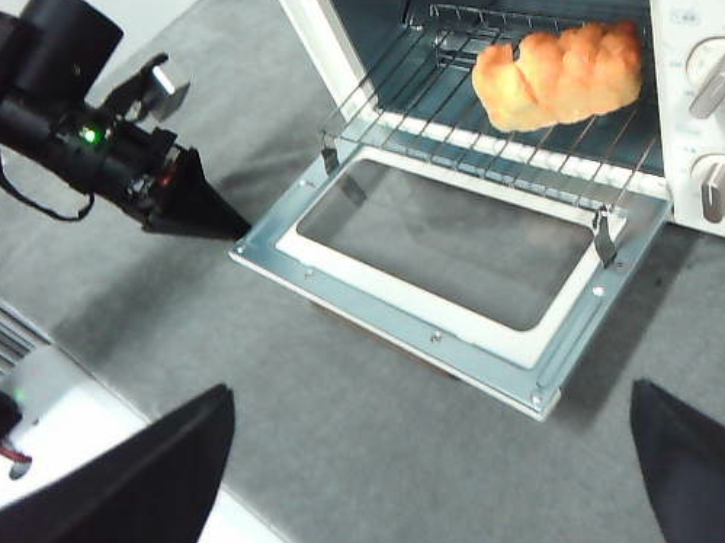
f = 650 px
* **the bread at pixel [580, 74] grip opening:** 5.7 centimeters.
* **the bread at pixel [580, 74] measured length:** 10.3 centimeters.
